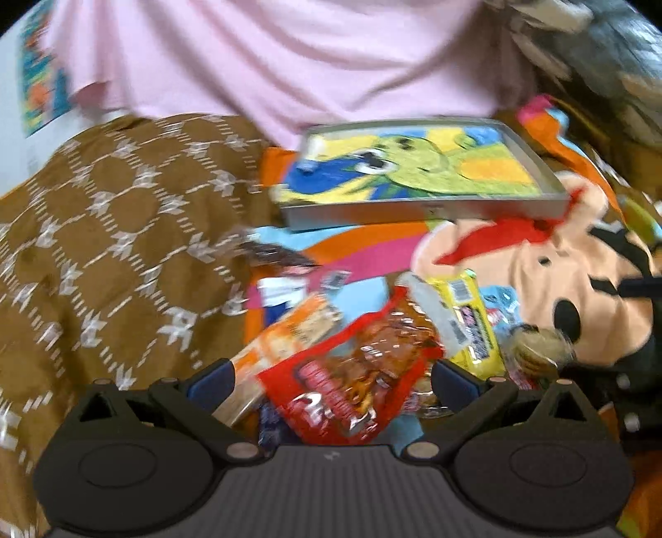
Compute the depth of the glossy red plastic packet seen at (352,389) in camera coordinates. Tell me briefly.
Maybe 194mm.

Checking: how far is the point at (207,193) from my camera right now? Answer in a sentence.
It's 322mm away.

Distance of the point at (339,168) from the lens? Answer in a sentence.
The point at (339,168) sits about 441mm away.

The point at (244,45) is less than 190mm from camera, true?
No

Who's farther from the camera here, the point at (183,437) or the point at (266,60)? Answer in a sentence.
The point at (266,60) is the farther one.

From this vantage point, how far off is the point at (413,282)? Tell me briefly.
About 253mm.

